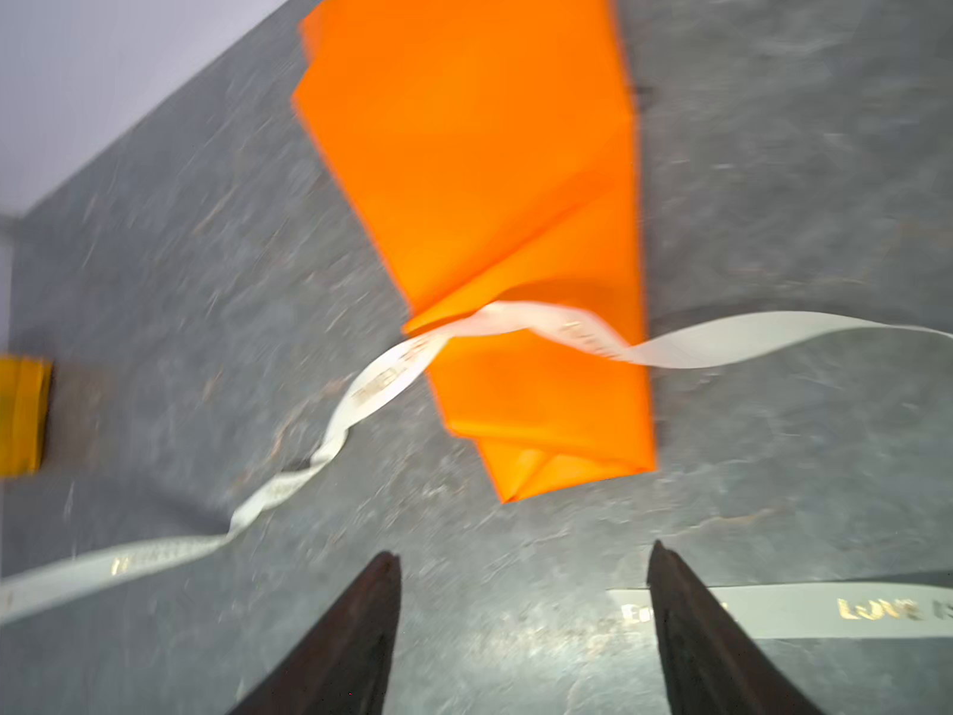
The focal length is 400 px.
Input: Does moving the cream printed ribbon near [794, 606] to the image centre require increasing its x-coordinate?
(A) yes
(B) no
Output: (B)
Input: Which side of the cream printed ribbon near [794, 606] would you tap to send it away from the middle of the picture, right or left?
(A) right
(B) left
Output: (B)
